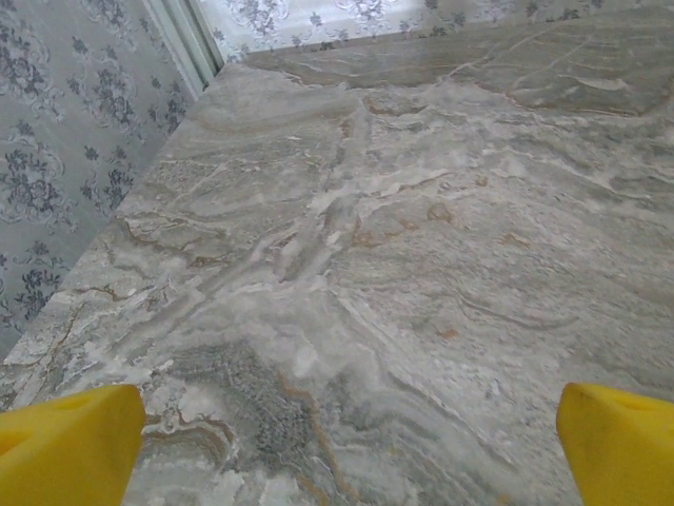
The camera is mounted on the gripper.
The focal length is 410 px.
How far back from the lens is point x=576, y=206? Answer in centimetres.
21.3
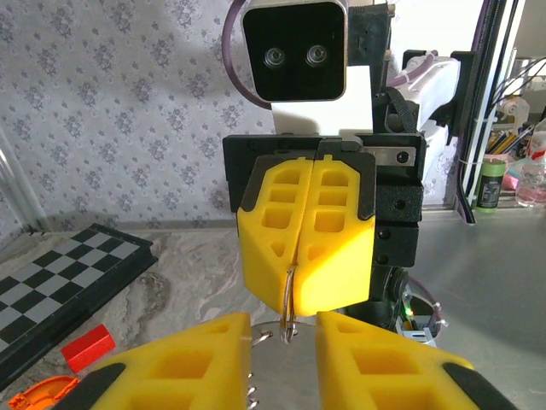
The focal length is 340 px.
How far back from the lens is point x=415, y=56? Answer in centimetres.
44.0
